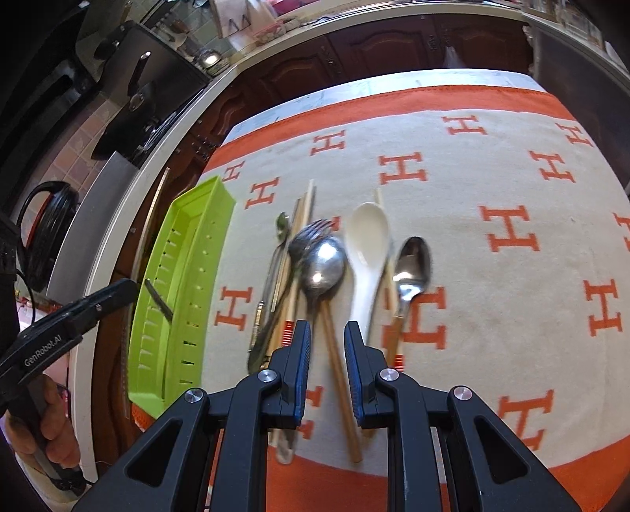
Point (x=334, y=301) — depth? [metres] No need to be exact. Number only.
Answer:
0.19
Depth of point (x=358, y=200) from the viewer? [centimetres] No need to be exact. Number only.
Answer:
22
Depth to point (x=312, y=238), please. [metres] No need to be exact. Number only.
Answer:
0.21
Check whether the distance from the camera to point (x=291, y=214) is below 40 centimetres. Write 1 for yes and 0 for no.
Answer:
1
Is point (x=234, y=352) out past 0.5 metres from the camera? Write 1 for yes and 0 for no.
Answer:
0
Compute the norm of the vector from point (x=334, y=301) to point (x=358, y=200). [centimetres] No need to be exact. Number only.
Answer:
10
